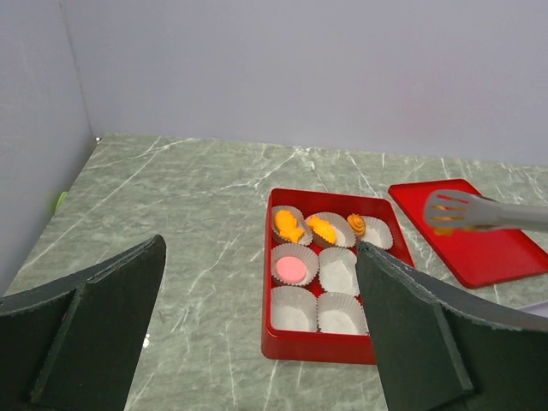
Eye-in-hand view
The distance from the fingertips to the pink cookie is 34.9 cm.
